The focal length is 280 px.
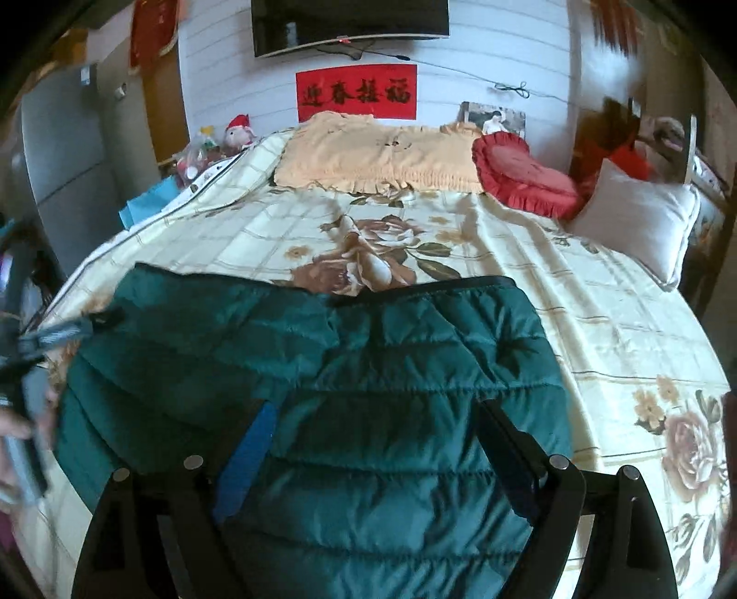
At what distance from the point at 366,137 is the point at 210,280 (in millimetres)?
822

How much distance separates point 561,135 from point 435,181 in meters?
0.643

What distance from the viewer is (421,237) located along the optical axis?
43.8 cm

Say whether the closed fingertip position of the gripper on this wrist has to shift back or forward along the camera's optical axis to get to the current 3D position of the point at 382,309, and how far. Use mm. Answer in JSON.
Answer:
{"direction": "forward", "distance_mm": 60}

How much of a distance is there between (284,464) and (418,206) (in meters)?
0.694

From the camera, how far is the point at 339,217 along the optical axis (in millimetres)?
467

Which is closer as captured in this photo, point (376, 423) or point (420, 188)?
point (376, 423)

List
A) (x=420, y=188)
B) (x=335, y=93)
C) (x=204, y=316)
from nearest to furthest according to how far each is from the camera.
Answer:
(x=204, y=316), (x=420, y=188), (x=335, y=93)

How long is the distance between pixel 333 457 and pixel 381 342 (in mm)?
74

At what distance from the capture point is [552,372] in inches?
5.89

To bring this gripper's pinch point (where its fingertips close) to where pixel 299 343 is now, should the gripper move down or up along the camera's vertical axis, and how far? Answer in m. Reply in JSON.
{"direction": "up", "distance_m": 0.026}

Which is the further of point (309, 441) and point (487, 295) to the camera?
point (487, 295)

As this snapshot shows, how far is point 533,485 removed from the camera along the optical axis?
6.2cm

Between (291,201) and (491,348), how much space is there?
597 millimetres

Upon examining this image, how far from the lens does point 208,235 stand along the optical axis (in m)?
0.502

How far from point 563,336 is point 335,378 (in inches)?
10.45

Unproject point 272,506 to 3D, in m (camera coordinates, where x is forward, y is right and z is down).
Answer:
(0.107, -0.046, 0.083)

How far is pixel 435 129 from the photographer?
0.862 metres

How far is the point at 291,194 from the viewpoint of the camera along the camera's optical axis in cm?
70.7

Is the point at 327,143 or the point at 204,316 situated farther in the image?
the point at 327,143

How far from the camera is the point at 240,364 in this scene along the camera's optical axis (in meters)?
0.153

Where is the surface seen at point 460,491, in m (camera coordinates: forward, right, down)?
(0.111, 0.041, 0.076)

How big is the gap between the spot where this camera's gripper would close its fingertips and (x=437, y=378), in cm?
4.0

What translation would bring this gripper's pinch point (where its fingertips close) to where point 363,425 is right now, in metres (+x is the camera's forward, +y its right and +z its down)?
(0.004, -0.005, 0.012)

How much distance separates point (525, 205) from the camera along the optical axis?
65.5cm

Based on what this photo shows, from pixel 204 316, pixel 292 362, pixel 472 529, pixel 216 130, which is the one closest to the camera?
pixel 472 529

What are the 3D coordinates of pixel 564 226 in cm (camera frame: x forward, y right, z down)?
(62.8, 54.5, -28.3)
